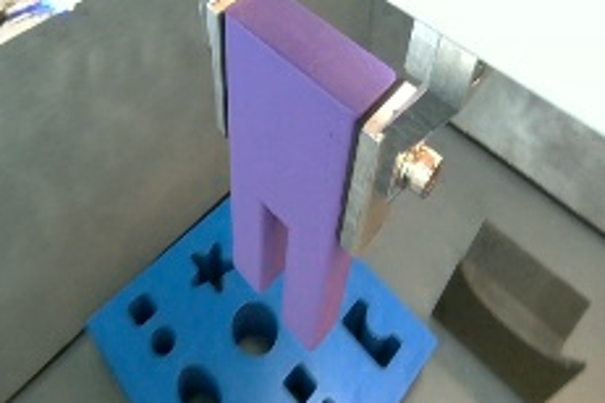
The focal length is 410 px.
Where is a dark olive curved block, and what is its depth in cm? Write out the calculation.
Location: (517, 299)
Opposite edges: (477, 356), (553, 274)
Apparent span = √((553 - 477)² + (356 - 274)²) = 112 px
Actual span ≈ 11.7 cm
Depth = focal length × actual span / apparent span = 410 × 11.7 / 112 = 42.8 cm
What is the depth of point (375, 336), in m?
0.377
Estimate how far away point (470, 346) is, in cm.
42.4
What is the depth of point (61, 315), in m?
0.398
